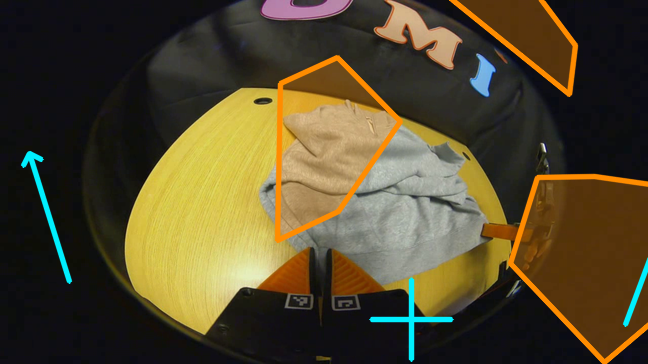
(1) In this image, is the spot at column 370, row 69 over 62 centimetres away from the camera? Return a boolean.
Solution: false
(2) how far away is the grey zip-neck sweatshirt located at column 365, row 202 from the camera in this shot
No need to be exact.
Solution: 22 centimetres
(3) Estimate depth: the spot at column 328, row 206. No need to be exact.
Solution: 20 centimetres
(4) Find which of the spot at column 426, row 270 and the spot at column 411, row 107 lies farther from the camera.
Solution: the spot at column 411, row 107
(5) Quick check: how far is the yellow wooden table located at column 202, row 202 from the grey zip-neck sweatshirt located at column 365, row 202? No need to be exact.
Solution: 23 centimetres
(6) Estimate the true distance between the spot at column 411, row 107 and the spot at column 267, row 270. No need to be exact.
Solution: 64 centimetres
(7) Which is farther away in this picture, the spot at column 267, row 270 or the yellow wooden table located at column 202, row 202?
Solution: the yellow wooden table located at column 202, row 202
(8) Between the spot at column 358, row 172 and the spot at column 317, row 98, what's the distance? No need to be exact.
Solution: 38 centimetres
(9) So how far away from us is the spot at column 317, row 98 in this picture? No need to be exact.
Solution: 45 centimetres
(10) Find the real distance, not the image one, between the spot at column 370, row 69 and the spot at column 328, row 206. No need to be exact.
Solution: 48 centimetres
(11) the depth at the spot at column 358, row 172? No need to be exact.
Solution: 22 centimetres
